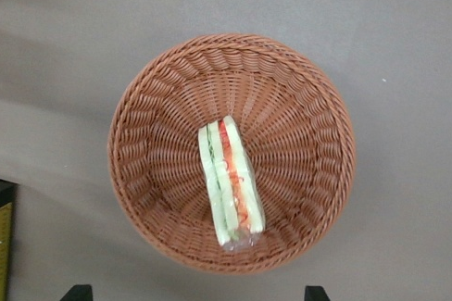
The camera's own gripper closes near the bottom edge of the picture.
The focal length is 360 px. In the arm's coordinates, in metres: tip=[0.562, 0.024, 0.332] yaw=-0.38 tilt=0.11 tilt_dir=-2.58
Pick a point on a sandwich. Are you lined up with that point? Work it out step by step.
Sandwich: at (230, 181)
Going straight down, the gripper lands at: (230, 167)
Error right in the image ≈ 0.000 m
Error up in the image ≈ -0.013 m
Image right, in the arm's axes = (cos(yaw), sin(yaw)) = (cos(-0.38), sin(-0.38)) = (0.929, -0.371)
Image up, in the arm's axes = (-sin(yaw), cos(yaw)) = (0.371, 0.929)
Move = error right · image right + error up · image up = 0.000 · (0.929, -0.371) + (-0.013) · (0.371, 0.929) = (-0.005, -0.012) m
New position = tip + move = (0.562, 0.024) + (-0.005, -0.012) = (0.557, 0.012) m
Length of the move = √((-0.005)² + (-0.012)²) = 0.013 m
Lined up (within 0.02 m)? 0.013 < 0.02, so yes
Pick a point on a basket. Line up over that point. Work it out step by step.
Basket: at (300, 106)
Going straight down, the gripper lands at: (230, 167)
Error right in the image ≈ 0.084 m
Error up in the image ≈ 0.063 m
Image right, in the arm's axes = (cos(yaw), sin(yaw)) = (cos(-0.38), sin(-0.38)) = (0.929, -0.371)
Image up, in the arm's axes = (-sin(yaw), cos(yaw)) = (0.371, 0.929)
Move = error right · image right + error up · image up = 0.084 · (0.929, -0.371) + 0.063 · (0.371, 0.929) = (0.101, 0.027) m
New position = tip + move = (0.562, 0.024) + (0.101, 0.027) = (0.663, 0.051) m
Length of the move = √(0.101² + 0.027²) = 0.105 m
Already lined up (within 0.02 m)? 0.105 ≥ 0.02, so no
